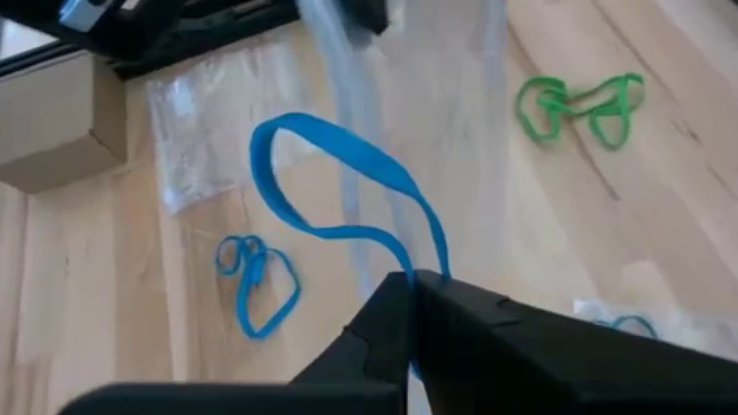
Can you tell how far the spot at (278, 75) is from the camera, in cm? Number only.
44.1
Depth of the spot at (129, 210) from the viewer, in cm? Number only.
40.1
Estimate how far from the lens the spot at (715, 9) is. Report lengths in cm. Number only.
39.4
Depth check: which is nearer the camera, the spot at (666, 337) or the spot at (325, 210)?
spot at (666, 337)
